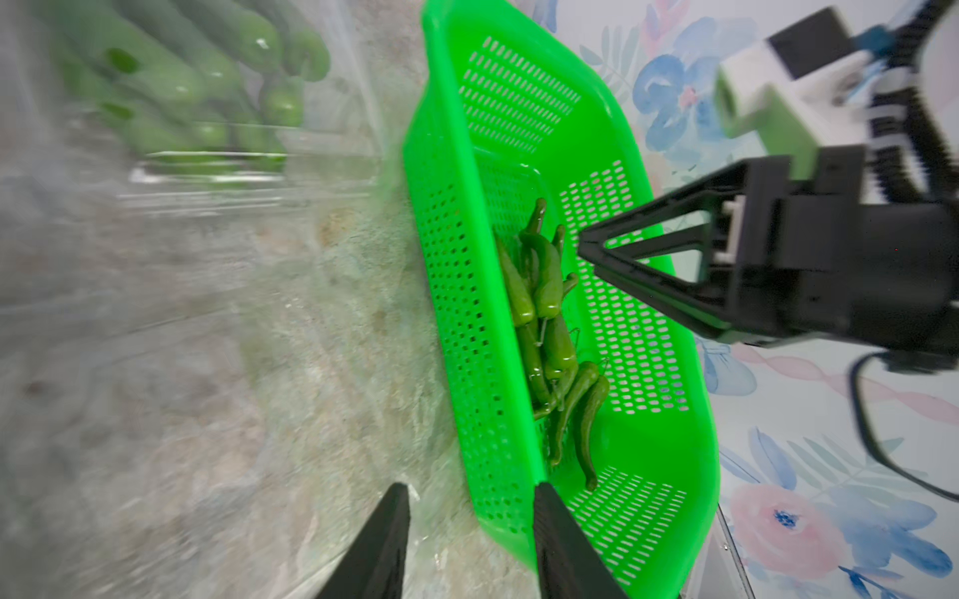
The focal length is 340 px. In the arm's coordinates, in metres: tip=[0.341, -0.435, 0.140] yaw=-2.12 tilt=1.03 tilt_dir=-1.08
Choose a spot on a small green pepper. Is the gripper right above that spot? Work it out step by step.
Small green pepper: pixel (547, 296)
Going straight down, the gripper lands at: (328, 468)
Offset right in the image ≈ 0.121 m
Offset up in the image ≈ 0.106 m
Image right, in the arm's axes = (cos(yaw), sin(yaw)) = (cos(-2.12), sin(-2.12)) = (-0.522, -0.853)
Image up, in the arm's axes = (-sin(yaw), cos(yaw)) = (0.853, -0.522)
Move = offset right × image right + offset up × image up = 0.121 × (-0.522, -0.853) + 0.106 × (0.853, -0.522) = (0.027, -0.159) m
New position = tip + move = (0.341, -0.435) + (0.027, -0.159) = (0.368, -0.594) m
Distance to move = √(0.027² + (-0.159)²) = 0.161 m
Lined up (within 0.02 m)? 0.161 ≥ 0.02, so no
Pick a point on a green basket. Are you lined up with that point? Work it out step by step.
Green basket: pixel (521, 134)
Going straight down, the gripper lands at: (328, 468)
Offset right in the image ≈ 0.134 m
Offset up in the image ≈ 0.280 m
Image right, in the arm's axes = (cos(yaw), sin(yaw)) = (cos(-2.12), sin(-2.12)) = (-0.522, -0.853)
Image up, in the arm's axes = (-sin(yaw), cos(yaw)) = (0.853, -0.522)
Move = offset right × image right + offset up × image up = 0.134 × (-0.522, -0.853) + 0.280 × (0.853, -0.522) = (0.169, -0.260) m
New position = tip + move = (0.341, -0.435) + (0.169, -0.260) = (0.510, -0.695) m
Distance to move = √(0.169² + (-0.260)²) = 0.310 m
Lined up (within 0.02 m)? 0.310 ≥ 0.02, so no
